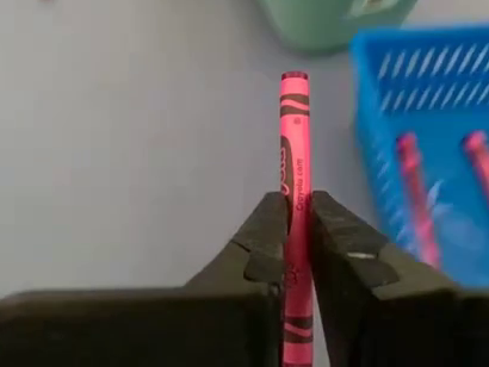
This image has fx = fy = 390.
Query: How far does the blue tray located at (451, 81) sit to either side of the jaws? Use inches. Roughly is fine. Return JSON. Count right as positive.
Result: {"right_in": 4}
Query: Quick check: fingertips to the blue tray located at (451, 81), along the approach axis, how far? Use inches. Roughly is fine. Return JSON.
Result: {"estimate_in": 4}
